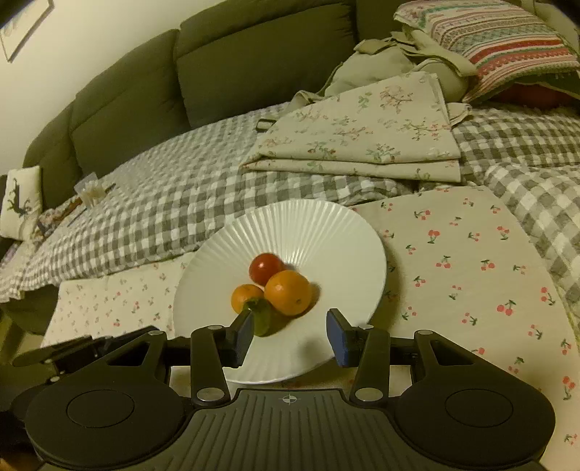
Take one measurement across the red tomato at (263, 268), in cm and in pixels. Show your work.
Real size ≈ 3.5 cm
Edges: (251, 279), (278, 256)
Size in the image = sqrt((278 - 251)^2 + (279 - 256)^2) = 35 px
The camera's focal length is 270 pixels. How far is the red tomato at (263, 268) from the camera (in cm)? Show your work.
Depth = focal length * real size / size in the image = 270 * 3.5 / 35 = 27.0 cm
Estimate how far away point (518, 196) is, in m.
0.207
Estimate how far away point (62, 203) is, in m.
0.898
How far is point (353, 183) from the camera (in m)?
0.314
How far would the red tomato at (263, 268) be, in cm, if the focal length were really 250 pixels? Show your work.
Depth = focal length * real size / size in the image = 250 * 3.5 / 35 = 25.0 cm
